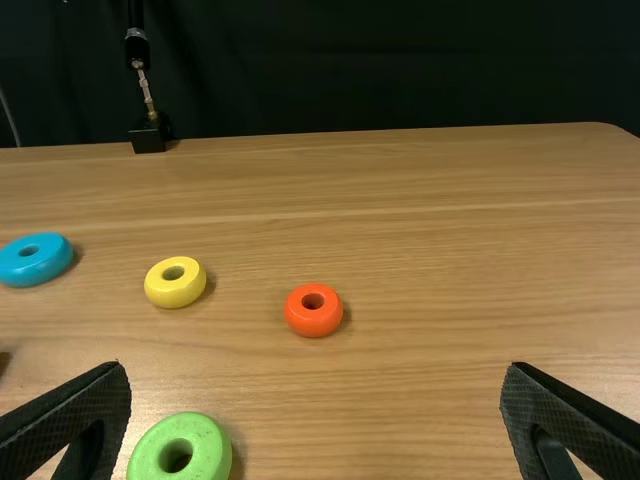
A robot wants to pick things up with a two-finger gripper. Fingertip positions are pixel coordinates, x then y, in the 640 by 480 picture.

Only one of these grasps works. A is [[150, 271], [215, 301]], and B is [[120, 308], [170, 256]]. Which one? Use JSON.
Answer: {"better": "A", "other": "slips"}

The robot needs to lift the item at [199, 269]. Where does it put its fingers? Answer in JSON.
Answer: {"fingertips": [[135, 303], [219, 275]]}

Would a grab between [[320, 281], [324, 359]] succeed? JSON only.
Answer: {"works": true}

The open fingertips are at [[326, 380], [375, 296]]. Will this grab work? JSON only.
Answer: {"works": false, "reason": "misses"}

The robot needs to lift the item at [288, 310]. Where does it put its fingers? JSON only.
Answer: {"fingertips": [[271, 319], [357, 315]]}

